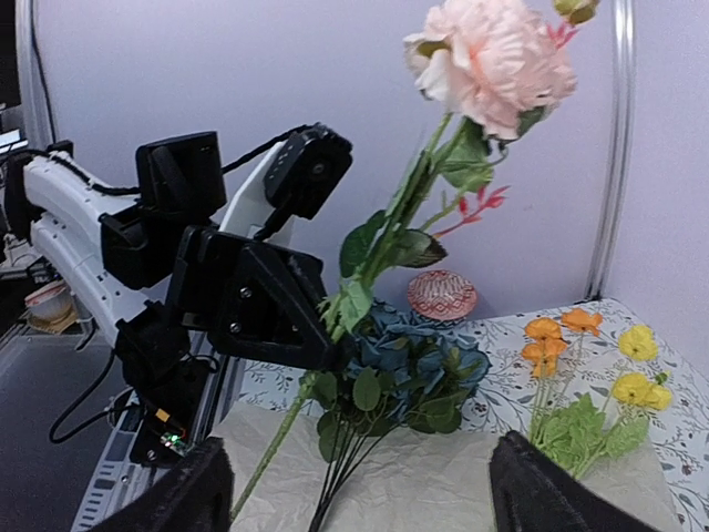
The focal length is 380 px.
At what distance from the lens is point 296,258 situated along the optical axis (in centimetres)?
21.8

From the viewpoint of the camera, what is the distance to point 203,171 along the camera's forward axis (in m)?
0.256

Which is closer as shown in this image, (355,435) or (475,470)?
(475,470)

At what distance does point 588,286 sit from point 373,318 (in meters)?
0.520

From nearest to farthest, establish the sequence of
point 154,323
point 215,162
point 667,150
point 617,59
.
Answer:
point 215,162, point 154,323, point 667,150, point 617,59

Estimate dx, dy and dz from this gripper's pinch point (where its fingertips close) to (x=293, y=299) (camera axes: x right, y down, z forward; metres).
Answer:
(-0.032, -0.035, 0.086)

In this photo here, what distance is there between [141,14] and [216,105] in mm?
198

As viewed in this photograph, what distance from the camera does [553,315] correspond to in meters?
0.612

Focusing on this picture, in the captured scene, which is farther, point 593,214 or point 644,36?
point 593,214

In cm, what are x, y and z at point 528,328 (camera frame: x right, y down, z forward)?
(24.7, 9.3, 49.8)

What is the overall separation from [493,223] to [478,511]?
1.521 feet

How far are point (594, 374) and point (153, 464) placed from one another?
600mm

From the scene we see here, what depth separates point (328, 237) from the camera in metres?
0.608

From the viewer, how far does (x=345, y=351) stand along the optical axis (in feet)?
0.562

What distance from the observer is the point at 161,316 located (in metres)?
0.390

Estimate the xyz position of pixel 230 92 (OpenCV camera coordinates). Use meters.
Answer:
(-0.184, -0.251, 0.495)

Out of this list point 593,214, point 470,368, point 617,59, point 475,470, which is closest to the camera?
point 475,470

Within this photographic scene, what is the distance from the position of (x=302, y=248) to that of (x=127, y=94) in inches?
15.05

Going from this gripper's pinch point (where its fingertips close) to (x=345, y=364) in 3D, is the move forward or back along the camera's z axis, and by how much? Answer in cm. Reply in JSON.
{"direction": "forward", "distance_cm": 8.0}

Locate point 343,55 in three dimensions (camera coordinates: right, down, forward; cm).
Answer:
(-1.8, -30.2, 49.3)

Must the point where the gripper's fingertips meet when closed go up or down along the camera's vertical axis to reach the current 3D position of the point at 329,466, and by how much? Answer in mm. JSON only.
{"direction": "down", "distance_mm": 157}

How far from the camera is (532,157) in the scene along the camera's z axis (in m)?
0.581

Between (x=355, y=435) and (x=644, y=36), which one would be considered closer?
(x=355, y=435)

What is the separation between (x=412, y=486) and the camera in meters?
0.343

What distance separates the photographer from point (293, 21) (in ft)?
1.513

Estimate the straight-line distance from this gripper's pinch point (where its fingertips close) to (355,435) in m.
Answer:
0.334

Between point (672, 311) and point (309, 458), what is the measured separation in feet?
2.020
